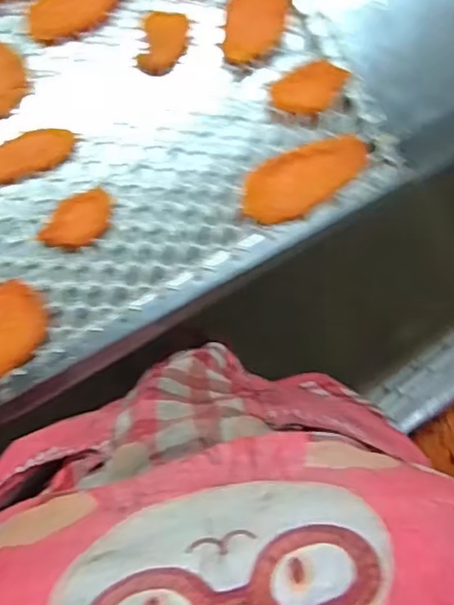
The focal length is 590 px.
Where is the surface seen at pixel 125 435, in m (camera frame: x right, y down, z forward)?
(-0.061, 0.080, 0.375)

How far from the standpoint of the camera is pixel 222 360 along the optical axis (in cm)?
53.6

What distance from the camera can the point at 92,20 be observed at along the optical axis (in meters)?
0.496

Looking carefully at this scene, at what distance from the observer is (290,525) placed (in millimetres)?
219

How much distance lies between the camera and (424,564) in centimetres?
20.3

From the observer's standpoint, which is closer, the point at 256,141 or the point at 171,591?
the point at 171,591

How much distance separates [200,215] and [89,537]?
12.21 inches

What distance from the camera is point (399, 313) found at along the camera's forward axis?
1.250m

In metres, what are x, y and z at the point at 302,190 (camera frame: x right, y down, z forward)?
(0.064, -0.097, 0.496)

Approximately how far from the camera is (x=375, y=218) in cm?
121.1

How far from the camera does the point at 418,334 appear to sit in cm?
125.2

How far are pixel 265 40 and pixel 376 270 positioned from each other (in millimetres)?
817

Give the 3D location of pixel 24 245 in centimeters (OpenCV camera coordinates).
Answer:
(-16.4, -4.8, 49.2)

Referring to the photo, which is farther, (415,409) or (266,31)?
(415,409)

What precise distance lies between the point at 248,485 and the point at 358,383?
1116 millimetres

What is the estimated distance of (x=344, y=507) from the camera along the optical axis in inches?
8.78

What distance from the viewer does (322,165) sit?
19.30 inches

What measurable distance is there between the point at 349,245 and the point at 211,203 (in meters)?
0.788

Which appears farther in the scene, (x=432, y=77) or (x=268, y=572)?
(x=432, y=77)

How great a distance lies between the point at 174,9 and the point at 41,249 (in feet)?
0.759

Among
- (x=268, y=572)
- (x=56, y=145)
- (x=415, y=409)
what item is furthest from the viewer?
(x=415, y=409)

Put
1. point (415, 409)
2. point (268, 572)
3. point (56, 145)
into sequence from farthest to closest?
point (415, 409) → point (56, 145) → point (268, 572)

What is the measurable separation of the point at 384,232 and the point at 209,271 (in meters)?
0.802
